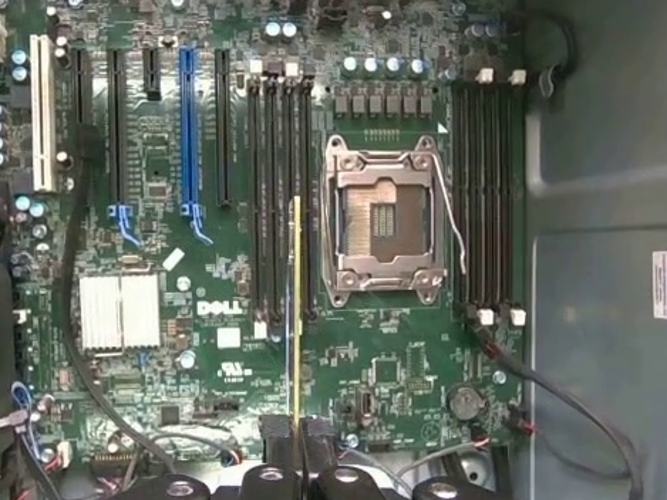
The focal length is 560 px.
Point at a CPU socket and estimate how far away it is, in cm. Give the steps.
Pixel: (384, 206)
Edge pixels: (381, 151), (384, 290)
Span in pixels = √((384 - 381)² + (290 - 151)²) = 139 px
Physical span ≈ 8.4 cm
Distance from the camera = focal length · physical span / span in pixels = 560 · 8.4 / 139 = 33.8 cm
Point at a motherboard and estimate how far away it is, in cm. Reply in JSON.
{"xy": [307, 183], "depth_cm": 33.4}
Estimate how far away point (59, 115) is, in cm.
32.1
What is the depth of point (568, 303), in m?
0.313
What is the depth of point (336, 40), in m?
0.335
